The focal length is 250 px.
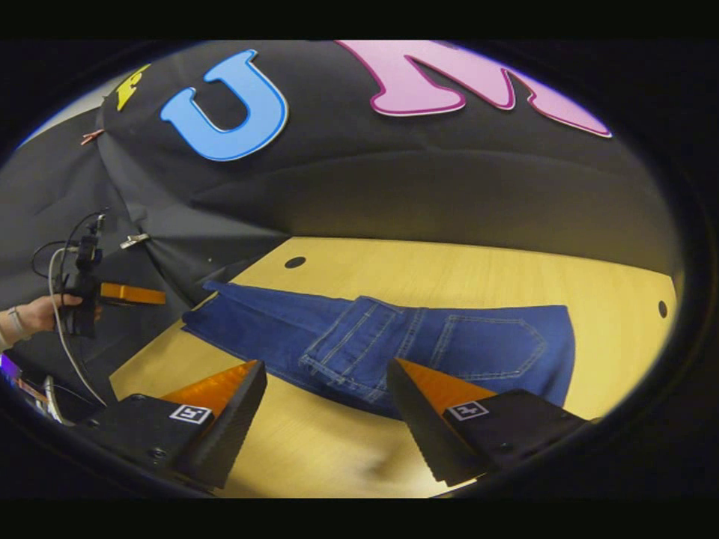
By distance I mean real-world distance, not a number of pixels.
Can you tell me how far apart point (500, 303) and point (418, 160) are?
0.830 ft

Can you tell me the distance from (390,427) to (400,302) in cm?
20.2

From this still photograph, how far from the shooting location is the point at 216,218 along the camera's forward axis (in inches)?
25.17

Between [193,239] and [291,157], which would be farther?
[193,239]

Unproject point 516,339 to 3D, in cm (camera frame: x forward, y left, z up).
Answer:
(22.6, -18.7, -8.8)

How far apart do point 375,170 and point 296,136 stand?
14.5 centimetres

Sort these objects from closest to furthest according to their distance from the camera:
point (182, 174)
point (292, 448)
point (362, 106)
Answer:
point (292, 448) → point (362, 106) → point (182, 174)

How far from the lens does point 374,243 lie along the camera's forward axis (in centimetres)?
51.4

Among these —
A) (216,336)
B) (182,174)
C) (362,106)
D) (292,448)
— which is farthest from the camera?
(182,174)

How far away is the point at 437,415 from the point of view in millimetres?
78

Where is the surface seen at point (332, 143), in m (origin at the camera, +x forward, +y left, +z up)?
(0.325, 0.035, 0.224)

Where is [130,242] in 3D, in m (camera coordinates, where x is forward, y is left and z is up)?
(0.581, 0.840, 0.128)

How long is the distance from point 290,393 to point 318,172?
0.392 m

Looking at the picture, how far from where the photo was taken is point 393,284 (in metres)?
0.391

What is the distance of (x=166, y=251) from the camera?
0.674 metres

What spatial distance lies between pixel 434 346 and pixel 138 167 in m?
0.947

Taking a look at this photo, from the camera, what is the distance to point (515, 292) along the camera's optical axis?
0.303 metres

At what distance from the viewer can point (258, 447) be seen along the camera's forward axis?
18.9 centimetres

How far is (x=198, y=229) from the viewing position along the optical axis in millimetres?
651

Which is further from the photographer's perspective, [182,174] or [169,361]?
[182,174]

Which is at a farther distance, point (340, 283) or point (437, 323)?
point (340, 283)

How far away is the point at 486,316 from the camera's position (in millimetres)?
267

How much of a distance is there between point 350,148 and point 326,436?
0.433 meters
